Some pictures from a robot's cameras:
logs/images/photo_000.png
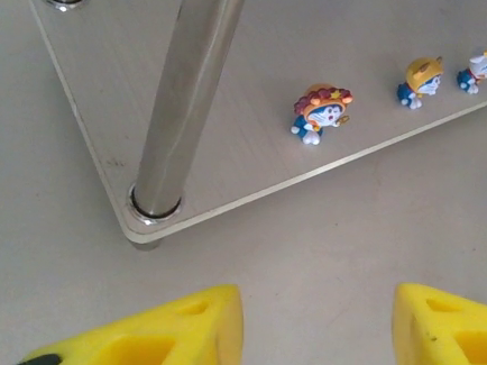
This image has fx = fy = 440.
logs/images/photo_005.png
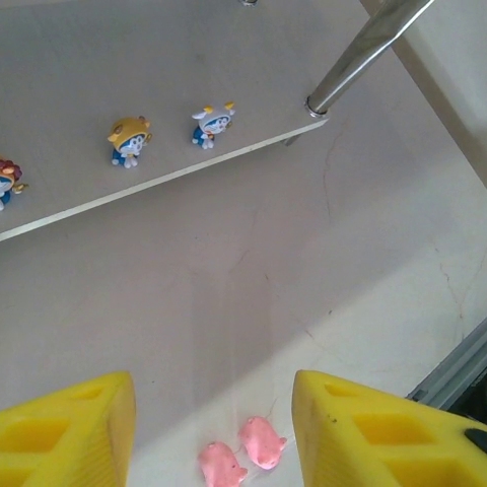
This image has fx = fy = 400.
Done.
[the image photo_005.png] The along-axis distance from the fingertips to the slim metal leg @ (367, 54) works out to 34.9 cm.
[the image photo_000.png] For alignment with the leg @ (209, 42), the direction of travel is left.
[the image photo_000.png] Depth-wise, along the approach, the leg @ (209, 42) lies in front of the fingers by 6.7 cm.
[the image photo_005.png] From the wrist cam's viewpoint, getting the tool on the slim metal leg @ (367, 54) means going up.
